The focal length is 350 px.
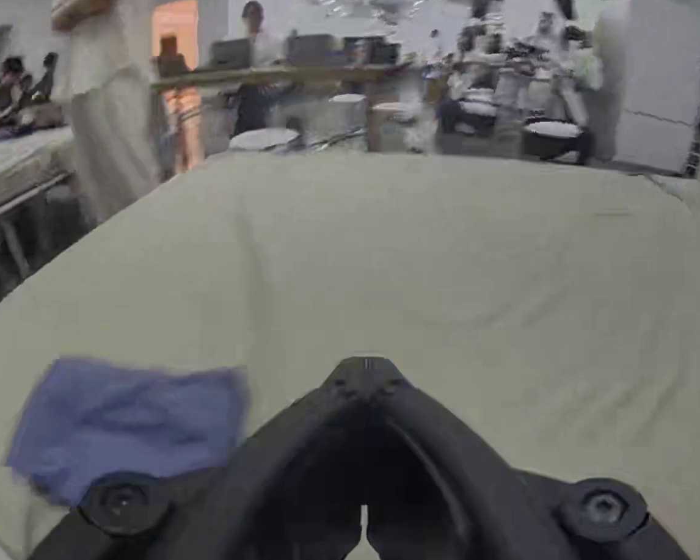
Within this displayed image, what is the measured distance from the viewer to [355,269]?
0.53m

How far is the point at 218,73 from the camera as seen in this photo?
1.61 m

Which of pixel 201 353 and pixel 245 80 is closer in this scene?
pixel 201 353

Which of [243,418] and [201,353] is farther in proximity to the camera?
[201,353]

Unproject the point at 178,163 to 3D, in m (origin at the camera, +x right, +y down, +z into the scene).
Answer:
(-1.482, -0.935, 2.632)

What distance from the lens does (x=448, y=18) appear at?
579.2 cm

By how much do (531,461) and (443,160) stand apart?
36.02 inches

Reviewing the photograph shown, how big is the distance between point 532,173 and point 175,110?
8.702 feet

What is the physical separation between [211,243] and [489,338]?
0.47 meters

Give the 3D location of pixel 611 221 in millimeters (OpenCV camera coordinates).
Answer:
(592, -107, 637)

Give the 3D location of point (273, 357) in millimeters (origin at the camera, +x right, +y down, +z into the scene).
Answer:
(-84, 88, 382)

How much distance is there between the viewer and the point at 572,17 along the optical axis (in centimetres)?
194.4

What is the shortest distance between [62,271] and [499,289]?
2.421ft

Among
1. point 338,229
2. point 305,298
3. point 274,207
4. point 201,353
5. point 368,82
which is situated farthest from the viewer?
point 368,82

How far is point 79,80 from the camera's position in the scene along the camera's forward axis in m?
0.78

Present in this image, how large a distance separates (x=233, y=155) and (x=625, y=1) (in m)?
3.52

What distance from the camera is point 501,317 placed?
0.42 metres

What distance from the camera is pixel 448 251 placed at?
56.0 centimetres

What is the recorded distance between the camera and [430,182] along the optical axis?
0.84 m

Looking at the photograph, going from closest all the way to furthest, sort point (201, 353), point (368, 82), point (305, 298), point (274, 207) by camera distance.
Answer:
1. point (201, 353)
2. point (305, 298)
3. point (274, 207)
4. point (368, 82)

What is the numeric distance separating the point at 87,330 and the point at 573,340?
2.074 ft

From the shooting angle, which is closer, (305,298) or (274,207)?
(305,298)

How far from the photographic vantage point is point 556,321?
1.338 feet
